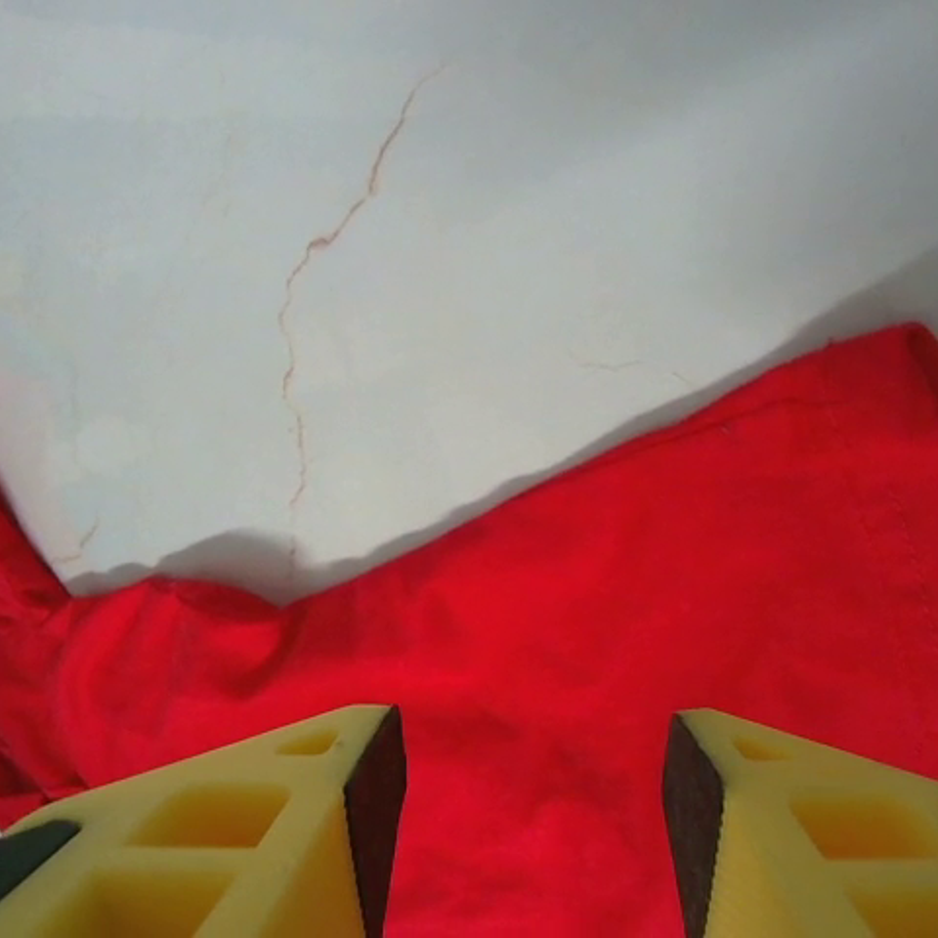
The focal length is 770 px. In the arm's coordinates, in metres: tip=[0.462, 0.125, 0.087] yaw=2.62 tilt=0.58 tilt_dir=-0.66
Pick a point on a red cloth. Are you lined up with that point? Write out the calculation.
Red cloth: at (808, 557)
Where the gripper would land: (727, 533)
Offset right in the picture ≈ 0.015 m
Offset up in the picture ≈ 0.000 m
Picture right, in the arm's axes = (cos(yaw), sin(yaw)) = (cos(2.62), sin(2.62)) = (-0.867, 0.498)
Picture up, in the arm's axes = (-sin(yaw), cos(yaw)) = (-0.498, -0.867)
Move = offset right × picture right + offset up × picture up = 0.015 × (-0.867, 0.498) + 0.000 × (-0.498, -0.867) = (-0.013, 0.007) m
New position = tip + move = (0.462, 0.125) + (-0.013, 0.007) = (0.449, 0.132) m
Distance to move = √((-0.013)² + 0.007²) = 0.015 m
Lined up (within 0.02 m)? 0.015 < 0.02, so yes
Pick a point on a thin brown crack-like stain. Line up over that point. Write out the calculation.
Thin brown crack-like stain: at (321, 243)
Where the gripper would land: (727, 533)
Offset right in the picture ≈ -0.105 m
Offset up in the picture ≈ 0.047 m
Picture right, in the arm's axes = (cos(yaw), sin(yaw)) = (cos(2.62), sin(2.62)) = (-0.867, 0.498)
Picture up, in the arm's axes = (-sin(yaw), cos(yaw)) = (-0.498, -0.867)
Move = offset right × picture right + offset up × picture up = -0.105 × (-0.867, 0.498) + 0.047 × (-0.498, -0.867) = (0.068, -0.093) m
New position = tip + move = (0.462, 0.125) + (0.068, -0.093) = (0.530, 0.032) m
Distance to move = √(0.068² + (-0.093)²) = 0.115 m
Lined up before moving (within 0.02 m)? 0.115 ≥ 0.02, so no
